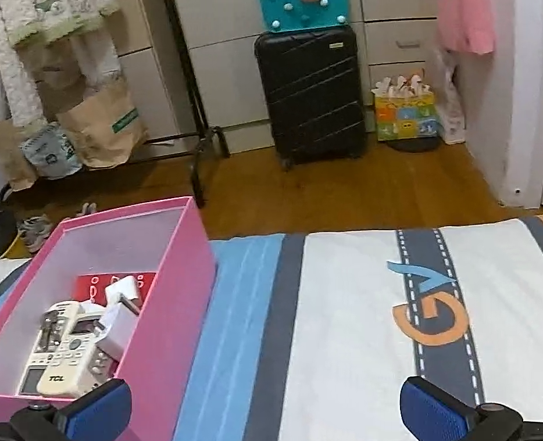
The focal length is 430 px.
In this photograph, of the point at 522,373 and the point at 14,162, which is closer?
the point at 522,373

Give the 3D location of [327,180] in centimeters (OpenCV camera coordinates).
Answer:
(20.2, -14.7, 156.2)

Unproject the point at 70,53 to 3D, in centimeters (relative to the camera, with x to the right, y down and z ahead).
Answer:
(-83.1, -73.2, 159.5)

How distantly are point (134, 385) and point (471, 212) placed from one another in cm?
122.7

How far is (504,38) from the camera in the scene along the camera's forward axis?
105.6 cm

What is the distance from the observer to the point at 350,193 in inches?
57.79

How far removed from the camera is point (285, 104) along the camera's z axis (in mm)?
1549

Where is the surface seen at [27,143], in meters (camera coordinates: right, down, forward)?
(-0.973, -0.343, 1.540)

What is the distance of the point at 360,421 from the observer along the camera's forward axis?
335mm

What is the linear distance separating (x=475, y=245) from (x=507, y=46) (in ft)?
2.894

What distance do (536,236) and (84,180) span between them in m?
1.948

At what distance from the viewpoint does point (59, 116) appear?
1.501 metres

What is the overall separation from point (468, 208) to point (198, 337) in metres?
1.115

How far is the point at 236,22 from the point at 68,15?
2.047 ft

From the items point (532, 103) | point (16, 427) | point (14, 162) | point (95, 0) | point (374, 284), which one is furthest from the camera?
point (14, 162)

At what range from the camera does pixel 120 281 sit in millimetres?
514

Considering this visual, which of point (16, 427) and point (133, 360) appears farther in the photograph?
point (133, 360)

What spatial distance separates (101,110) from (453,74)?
1382 mm

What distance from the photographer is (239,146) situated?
1861 mm

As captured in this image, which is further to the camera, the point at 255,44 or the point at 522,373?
the point at 255,44

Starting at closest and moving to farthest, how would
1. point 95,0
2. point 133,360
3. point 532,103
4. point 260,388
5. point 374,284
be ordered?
point 133,360
point 260,388
point 374,284
point 532,103
point 95,0

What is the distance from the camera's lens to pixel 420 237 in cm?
53.8

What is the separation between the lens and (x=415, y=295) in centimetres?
44.4
